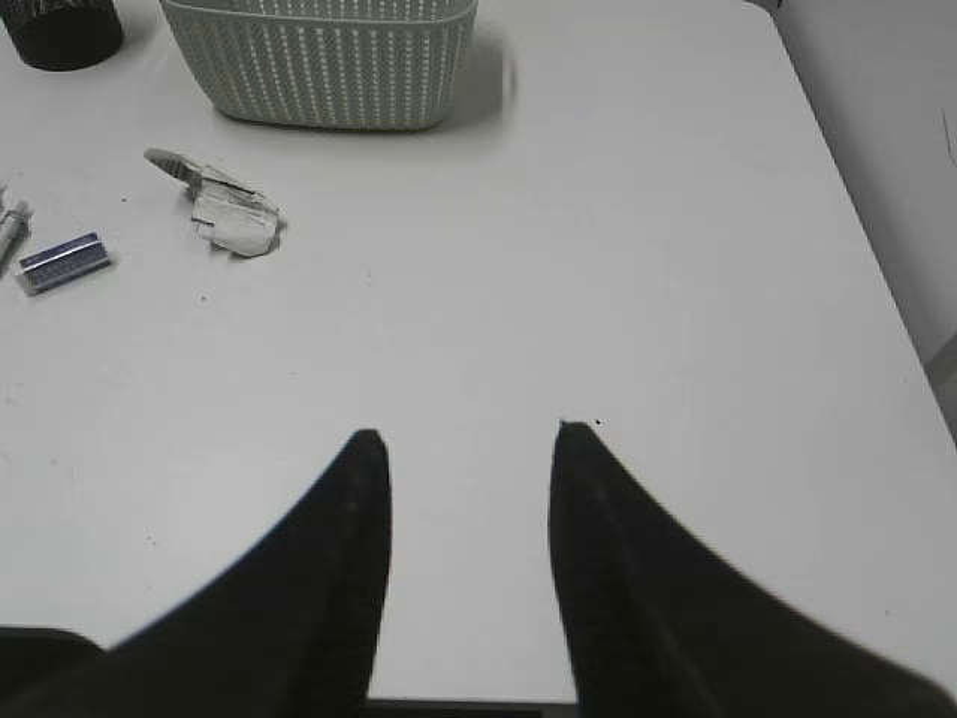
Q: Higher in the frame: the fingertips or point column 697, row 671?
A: The fingertips
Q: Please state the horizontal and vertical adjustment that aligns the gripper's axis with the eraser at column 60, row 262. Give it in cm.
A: 22.5 to the left and 6.2 down
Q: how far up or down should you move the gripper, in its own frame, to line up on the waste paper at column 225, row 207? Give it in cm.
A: 4.5 down
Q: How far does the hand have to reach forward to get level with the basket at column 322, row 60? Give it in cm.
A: 38.8
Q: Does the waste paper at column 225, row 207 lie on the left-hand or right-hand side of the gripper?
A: left
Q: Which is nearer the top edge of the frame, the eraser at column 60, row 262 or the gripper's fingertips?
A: The eraser at column 60, row 262
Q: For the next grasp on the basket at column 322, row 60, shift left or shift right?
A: left
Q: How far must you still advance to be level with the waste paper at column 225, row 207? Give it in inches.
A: 13.8
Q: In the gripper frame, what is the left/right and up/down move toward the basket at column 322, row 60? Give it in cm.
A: 8.7 to the left and 3.7 up
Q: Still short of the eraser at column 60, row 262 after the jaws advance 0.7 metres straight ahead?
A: Nope
